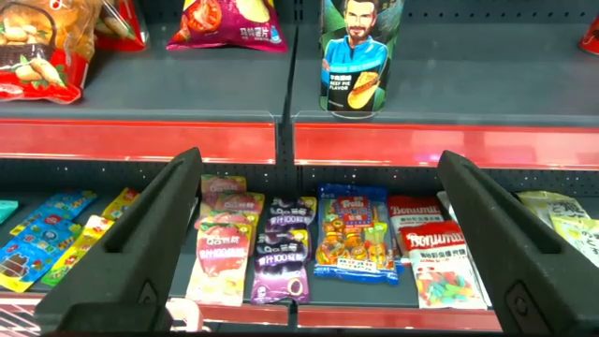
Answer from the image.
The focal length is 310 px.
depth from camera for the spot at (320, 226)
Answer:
64.4 centimeters
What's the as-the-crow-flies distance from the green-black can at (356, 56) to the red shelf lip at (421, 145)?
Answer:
10.2 centimeters
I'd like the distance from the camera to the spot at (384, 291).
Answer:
57.6 centimeters
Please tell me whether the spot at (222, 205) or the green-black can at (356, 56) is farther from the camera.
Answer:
the spot at (222, 205)
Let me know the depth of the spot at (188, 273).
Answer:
60.4 centimeters
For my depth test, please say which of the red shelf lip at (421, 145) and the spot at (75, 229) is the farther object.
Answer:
the spot at (75, 229)
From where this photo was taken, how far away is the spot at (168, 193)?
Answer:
9.5 centimeters
